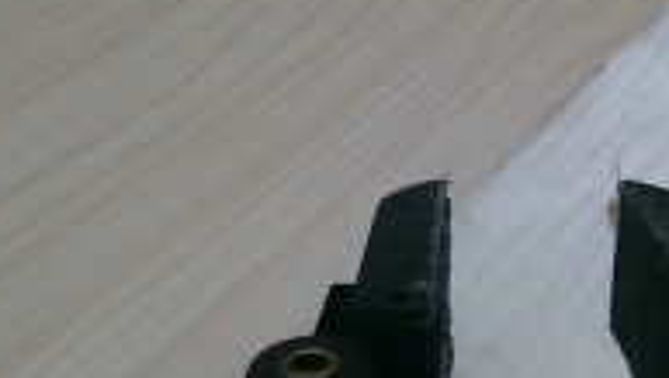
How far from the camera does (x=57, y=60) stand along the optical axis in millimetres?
296

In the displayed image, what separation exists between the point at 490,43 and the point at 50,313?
0.17 m

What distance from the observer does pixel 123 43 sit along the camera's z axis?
298 millimetres

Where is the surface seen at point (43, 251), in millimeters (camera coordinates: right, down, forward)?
(-86, 19, 245)

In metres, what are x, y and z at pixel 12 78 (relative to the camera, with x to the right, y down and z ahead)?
(-0.113, -0.040, 0.292)

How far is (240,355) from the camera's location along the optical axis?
0.22 m

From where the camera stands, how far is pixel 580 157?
244 millimetres

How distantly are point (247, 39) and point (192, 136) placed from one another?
50mm

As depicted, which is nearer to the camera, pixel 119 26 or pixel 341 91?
pixel 341 91

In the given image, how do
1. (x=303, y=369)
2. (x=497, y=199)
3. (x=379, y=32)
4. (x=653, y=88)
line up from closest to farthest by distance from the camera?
(x=303, y=369) < (x=497, y=199) < (x=653, y=88) < (x=379, y=32)

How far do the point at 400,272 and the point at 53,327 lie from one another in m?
0.17

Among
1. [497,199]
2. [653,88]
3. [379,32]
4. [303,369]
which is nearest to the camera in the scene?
[303,369]

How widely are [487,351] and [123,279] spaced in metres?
0.11

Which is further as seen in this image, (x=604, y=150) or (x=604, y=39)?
(x=604, y=39)

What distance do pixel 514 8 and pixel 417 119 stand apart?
71 mm

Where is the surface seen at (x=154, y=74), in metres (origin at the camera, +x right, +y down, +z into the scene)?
(-0.063, -0.041, 0.287)

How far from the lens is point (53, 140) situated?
0.27 m

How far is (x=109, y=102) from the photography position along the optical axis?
280mm

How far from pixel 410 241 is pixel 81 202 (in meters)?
0.19

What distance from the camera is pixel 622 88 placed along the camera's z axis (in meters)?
0.26

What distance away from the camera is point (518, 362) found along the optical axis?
0.669 ft

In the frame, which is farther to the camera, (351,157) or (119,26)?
(119,26)

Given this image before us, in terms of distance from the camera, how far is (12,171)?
0.27 m
